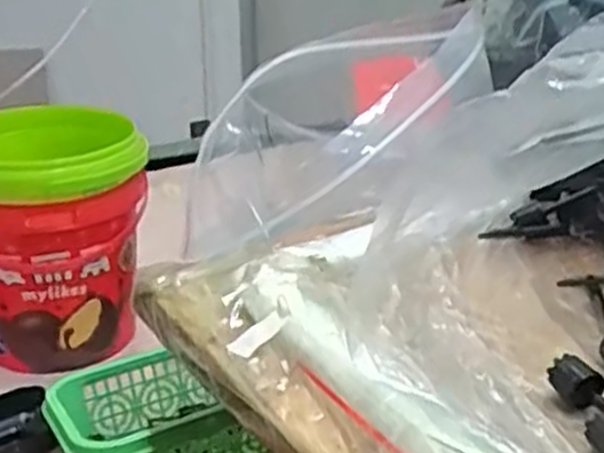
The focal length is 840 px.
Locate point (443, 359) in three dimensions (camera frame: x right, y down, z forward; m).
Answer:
(0.052, 0.049, 0.307)

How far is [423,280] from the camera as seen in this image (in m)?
0.344

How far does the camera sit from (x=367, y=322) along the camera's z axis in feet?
0.957

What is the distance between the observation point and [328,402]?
302mm

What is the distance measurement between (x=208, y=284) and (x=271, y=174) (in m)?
0.221

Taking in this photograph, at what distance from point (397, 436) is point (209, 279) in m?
0.148

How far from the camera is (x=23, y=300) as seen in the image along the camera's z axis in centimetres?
54.6

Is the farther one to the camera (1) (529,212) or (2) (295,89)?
(2) (295,89)

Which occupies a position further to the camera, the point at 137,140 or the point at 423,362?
the point at 137,140

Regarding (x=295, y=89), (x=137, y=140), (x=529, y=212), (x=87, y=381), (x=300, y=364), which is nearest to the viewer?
(x=300, y=364)

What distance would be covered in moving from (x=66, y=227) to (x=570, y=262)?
0.302 m

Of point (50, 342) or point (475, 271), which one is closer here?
point (475, 271)

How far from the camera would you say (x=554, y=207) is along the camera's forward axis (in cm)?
42.7

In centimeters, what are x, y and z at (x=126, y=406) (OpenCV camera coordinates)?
(-10.3, 10.6, 49.3)

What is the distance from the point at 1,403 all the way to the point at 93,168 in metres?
0.152

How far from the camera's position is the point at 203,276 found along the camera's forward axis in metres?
0.399

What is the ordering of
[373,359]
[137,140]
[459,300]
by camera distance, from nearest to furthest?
[373,359]
[459,300]
[137,140]

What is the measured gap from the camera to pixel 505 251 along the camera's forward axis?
405mm

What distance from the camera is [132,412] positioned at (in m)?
0.495

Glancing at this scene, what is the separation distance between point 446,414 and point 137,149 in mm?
336

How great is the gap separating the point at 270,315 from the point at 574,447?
0.128 metres

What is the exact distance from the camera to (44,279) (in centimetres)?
54.0

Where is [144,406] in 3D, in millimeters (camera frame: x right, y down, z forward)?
(-93, 107, 498)
